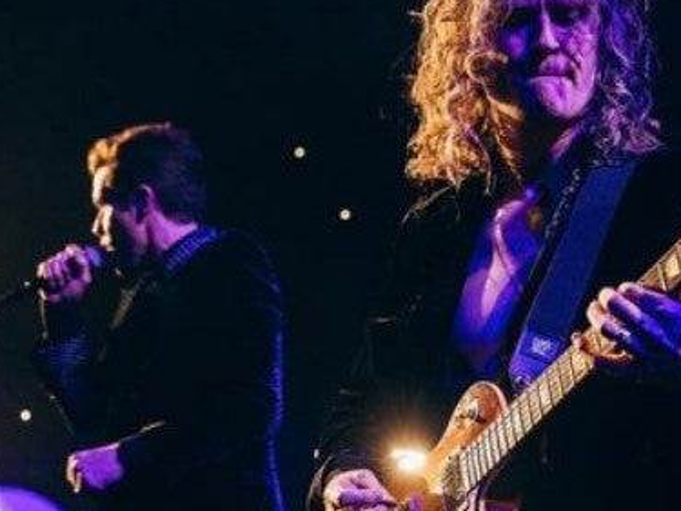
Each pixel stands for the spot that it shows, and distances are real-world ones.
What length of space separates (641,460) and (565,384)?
0.15 m

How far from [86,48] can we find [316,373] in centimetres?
278

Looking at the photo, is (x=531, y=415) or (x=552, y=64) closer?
(x=531, y=415)

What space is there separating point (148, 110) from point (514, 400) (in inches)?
300

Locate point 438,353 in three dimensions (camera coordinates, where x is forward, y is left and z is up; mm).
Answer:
(2272, -168, -169)

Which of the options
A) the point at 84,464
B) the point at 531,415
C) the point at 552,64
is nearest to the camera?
the point at 531,415

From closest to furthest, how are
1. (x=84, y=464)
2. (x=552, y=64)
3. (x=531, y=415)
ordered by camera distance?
(x=531, y=415)
(x=552, y=64)
(x=84, y=464)

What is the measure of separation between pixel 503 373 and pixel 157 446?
157 cm

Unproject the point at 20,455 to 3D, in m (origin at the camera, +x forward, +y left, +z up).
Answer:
(8.93, 2.21, -1.38)

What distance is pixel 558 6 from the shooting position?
90.7 inches

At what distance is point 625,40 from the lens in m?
2.36

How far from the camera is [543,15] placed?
7.54 ft

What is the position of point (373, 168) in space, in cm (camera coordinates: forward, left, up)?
(930, -23, 61)

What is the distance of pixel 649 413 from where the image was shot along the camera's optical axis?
6.00ft

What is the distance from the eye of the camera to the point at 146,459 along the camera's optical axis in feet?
11.1

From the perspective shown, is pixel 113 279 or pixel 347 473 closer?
pixel 347 473

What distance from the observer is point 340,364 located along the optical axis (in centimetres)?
940

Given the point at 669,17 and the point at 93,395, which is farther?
the point at 669,17

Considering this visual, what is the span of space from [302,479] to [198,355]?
5.78 metres

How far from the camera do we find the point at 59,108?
931cm

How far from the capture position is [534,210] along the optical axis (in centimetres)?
226

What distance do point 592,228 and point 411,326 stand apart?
0.44m

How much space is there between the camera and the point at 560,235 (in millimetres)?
2075
